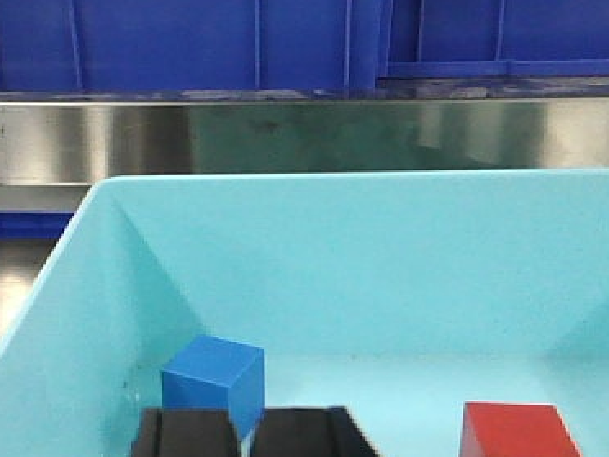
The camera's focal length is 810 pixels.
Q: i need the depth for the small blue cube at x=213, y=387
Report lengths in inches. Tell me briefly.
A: Approximately 13 inches.
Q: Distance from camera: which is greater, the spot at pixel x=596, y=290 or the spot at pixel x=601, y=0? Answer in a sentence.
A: The spot at pixel x=601, y=0 is further.
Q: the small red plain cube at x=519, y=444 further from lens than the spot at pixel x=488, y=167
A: no
